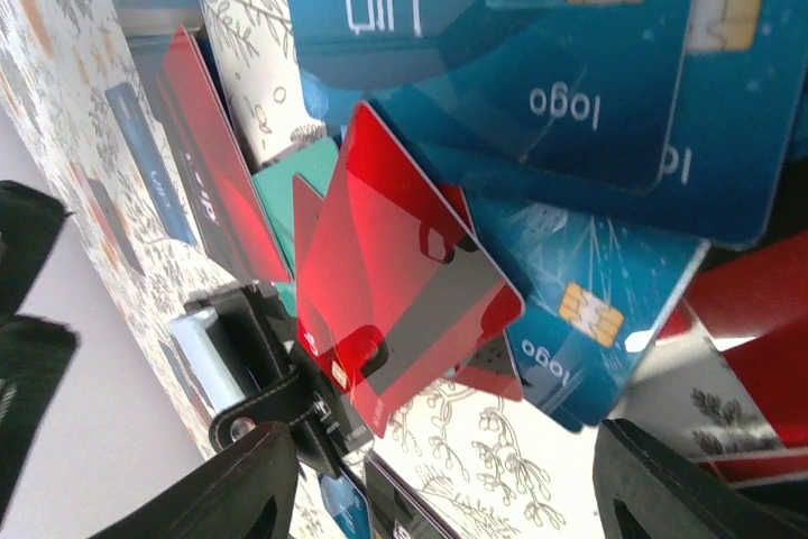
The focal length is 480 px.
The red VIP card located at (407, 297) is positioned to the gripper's left.
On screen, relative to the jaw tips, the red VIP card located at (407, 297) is higher.
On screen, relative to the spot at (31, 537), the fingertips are higher.
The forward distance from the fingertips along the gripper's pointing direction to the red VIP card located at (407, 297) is 33mm.
